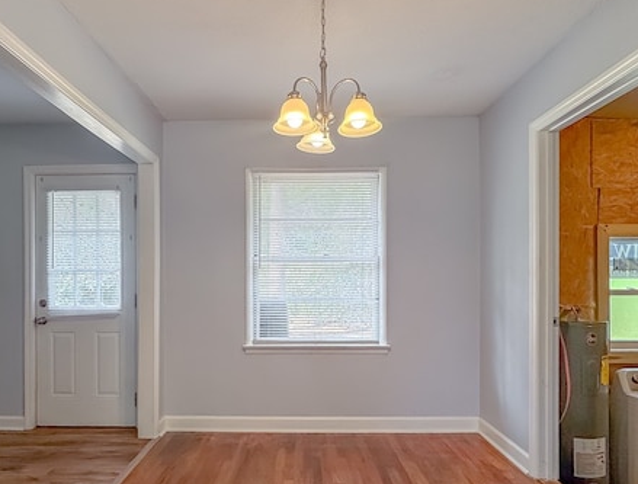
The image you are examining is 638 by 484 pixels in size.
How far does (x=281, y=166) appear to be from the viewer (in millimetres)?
4025

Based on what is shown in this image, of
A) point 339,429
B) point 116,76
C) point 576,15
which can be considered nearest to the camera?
point 576,15

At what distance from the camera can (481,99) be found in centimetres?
366

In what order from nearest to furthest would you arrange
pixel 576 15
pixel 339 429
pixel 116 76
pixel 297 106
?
pixel 297 106 < pixel 576 15 < pixel 116 76 < pixel 339 429

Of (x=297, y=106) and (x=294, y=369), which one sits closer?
(x=297, y=106)

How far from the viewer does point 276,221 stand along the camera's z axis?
4.04 meters

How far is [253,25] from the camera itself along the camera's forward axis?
8.37ft

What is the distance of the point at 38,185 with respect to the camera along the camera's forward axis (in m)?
4.09

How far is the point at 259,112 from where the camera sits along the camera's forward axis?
384 centimetres

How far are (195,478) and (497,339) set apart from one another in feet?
7.65

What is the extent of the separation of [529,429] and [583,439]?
42cm

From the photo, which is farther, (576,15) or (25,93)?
(25,93)

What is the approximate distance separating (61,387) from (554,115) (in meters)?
4.21

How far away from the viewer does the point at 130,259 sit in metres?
4.05

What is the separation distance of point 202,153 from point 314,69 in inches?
55.0

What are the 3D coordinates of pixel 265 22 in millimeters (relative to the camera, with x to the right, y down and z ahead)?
(-274, -1101, 2519)

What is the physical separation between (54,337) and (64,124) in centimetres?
181

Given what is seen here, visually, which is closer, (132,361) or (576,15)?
(576,15)

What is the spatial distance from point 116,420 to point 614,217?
4271 mm

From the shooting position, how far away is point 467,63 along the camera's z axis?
10.00 feet

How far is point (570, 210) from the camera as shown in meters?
3.62

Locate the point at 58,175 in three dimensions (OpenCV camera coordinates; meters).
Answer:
(-2.20, -0.55, 4.09)

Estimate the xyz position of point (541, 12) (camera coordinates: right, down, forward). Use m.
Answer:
(1.10, -1.13, 2.49)
